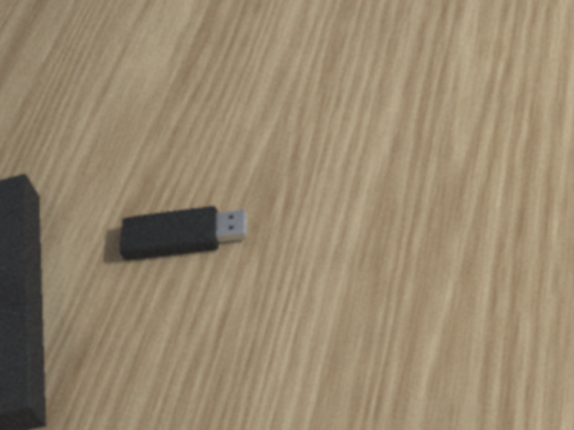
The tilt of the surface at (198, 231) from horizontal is 1°.
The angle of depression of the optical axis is 51°.
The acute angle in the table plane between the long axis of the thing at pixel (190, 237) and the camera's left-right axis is 1°.
